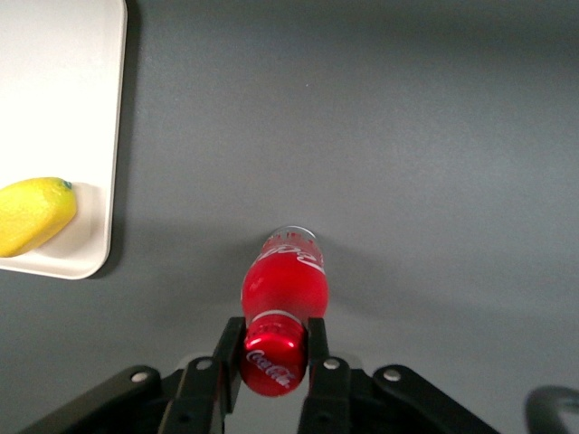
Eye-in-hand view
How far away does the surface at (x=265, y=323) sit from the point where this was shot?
13.4 cm
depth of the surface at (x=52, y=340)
33.1 cm
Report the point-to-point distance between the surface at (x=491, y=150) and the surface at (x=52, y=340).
43.9 cm
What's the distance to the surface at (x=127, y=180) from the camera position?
31.0 cm
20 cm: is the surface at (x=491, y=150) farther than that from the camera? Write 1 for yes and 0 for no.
1
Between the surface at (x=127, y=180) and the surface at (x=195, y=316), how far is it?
13.8 cm
